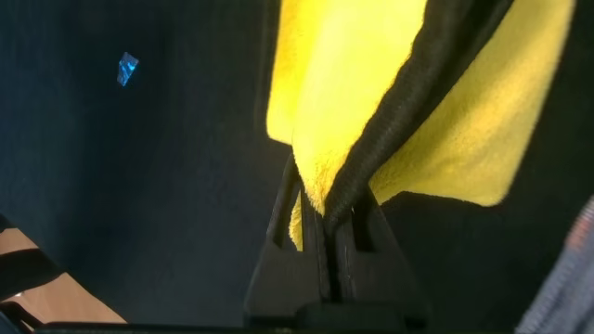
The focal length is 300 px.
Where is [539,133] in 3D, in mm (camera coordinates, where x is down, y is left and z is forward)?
(-19, -125, 152)

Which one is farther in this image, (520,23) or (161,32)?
(161,32)

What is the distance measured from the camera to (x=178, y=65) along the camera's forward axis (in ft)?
0.741

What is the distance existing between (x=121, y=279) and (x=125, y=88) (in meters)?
0.173

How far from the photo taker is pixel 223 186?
226mm

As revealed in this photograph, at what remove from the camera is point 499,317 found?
0.557 ft

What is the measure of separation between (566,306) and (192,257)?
23.9 centimetres

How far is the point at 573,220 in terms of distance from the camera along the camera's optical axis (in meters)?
0.152

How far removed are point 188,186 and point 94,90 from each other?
12.3 cm

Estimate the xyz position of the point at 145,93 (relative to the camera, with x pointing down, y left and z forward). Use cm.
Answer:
(-6.2, 12.0, 23.9)

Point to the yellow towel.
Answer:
(353,83)

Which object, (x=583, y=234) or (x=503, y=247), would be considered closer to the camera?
(x=583, y=234)

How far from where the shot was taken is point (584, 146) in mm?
147

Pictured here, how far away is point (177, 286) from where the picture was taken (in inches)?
10.01

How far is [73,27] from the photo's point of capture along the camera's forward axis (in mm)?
255

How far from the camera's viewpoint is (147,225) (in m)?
0.258

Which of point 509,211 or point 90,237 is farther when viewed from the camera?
point 90,237

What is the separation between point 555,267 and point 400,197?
0.082 meters
